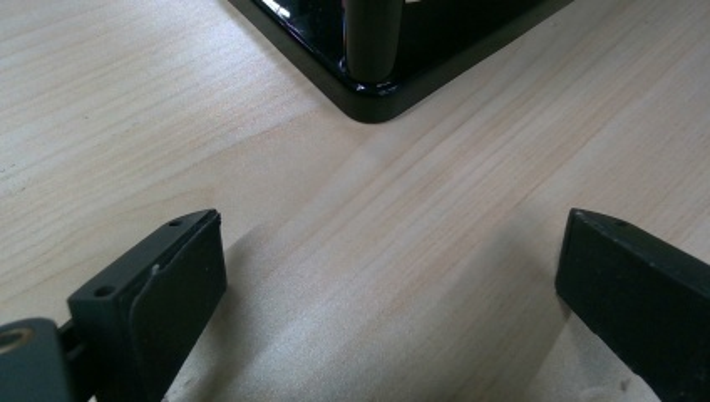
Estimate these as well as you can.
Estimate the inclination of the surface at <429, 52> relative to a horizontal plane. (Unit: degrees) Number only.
6
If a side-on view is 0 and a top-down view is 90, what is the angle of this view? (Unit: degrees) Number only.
63
